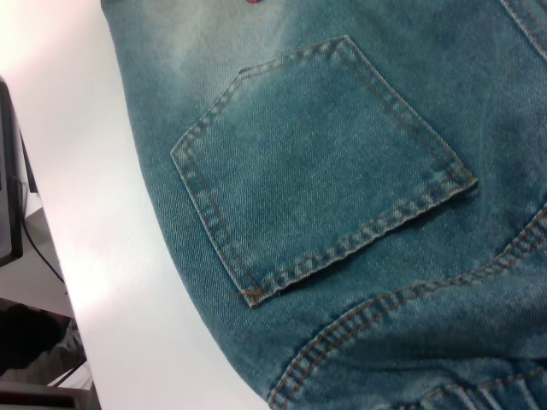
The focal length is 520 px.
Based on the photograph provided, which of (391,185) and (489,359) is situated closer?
(489,359)

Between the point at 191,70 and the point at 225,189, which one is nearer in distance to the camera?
the point at 225,189

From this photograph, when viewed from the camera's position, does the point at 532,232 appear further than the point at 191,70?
No

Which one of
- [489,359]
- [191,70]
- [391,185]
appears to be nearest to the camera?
[489,359]

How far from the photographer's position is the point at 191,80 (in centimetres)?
32.1

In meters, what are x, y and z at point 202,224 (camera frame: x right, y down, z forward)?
(-0.041, 0.009, 0.274)

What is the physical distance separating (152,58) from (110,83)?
0.116ft

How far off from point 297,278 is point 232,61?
0.480ft

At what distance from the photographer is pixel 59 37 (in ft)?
1.28

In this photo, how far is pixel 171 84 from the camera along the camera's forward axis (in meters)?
0.33

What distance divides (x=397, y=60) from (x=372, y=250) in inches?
4.07

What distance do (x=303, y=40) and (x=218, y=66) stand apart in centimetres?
5.7

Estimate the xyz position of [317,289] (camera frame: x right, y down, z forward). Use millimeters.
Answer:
(18, 38, 240)

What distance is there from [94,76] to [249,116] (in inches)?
5.41

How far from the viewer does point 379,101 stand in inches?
10.42

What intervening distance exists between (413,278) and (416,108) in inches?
3.38

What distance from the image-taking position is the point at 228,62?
0.32 meters

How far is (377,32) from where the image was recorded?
0.28m

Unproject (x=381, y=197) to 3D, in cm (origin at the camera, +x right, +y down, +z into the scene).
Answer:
(4.9, -0.4, 24.5)

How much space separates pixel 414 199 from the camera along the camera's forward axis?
0.783ft

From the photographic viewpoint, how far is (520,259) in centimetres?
21.4

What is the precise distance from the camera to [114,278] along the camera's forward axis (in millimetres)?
291

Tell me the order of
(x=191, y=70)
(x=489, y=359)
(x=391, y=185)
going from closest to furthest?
(x=489, y=359), (x=391, y=185), (x=191, y=70)
